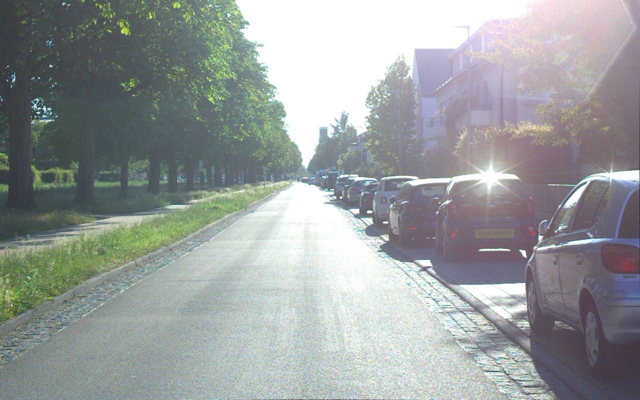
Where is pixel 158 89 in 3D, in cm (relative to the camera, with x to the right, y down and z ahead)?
(-623, -414, 4472)

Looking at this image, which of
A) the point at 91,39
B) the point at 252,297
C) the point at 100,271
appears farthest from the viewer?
the point at 91,39

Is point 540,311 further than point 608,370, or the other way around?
point 540,311

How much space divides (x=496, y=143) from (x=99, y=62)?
1535cm

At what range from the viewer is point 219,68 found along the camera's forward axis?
41846 millimetres

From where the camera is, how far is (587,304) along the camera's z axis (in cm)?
868

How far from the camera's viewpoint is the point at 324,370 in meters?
8.73

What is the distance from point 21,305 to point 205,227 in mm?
19226

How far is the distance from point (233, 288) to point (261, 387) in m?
6.67

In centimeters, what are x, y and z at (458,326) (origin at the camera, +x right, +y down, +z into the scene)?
(139, 128, 1127)

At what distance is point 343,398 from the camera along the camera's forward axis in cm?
766

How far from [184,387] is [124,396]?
0.42m

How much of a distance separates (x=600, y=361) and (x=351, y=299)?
544cm

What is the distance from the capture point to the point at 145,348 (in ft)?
32.2

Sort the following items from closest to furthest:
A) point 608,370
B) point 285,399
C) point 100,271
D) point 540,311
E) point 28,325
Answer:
point 285,399
point 608,370
point 540,311
point 28,325
point 100,271

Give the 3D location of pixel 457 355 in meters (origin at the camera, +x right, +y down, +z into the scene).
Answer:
(1.17, 1.33, 9.57)

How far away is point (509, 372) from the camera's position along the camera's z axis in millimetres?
8870

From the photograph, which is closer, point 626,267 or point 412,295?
point 626,267

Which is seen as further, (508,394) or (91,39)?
(91,39)

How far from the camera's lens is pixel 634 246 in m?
8.02

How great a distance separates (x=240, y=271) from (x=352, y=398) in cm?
988

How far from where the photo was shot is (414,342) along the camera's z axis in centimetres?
1026

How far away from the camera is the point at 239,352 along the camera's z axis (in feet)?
31.2
